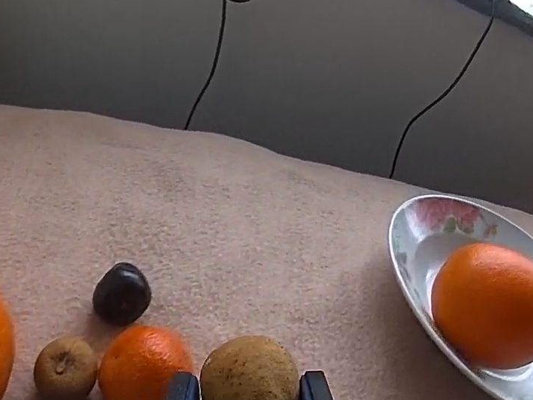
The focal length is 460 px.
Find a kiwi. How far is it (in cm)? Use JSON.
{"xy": [251, 375], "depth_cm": 11.2}
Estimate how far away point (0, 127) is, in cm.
27.9
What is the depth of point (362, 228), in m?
0.305
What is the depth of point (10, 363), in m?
0.145
